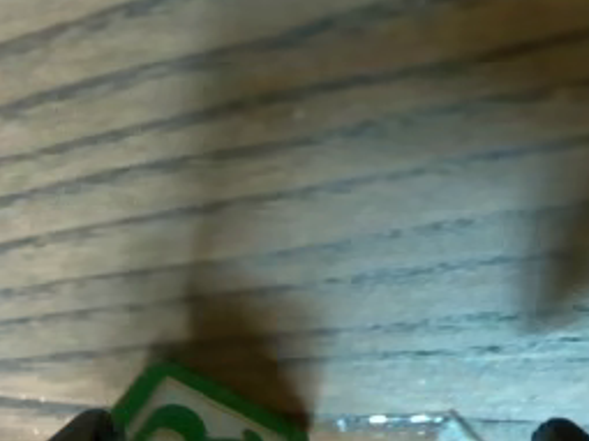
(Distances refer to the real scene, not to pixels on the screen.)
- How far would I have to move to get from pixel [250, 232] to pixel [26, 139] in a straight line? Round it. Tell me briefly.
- It comes to 4 centimeters.
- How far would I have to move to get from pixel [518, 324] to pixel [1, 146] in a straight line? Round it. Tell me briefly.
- It comes to 8 centimeters.
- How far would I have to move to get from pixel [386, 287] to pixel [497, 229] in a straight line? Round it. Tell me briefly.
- It comes to 2 centimeters.
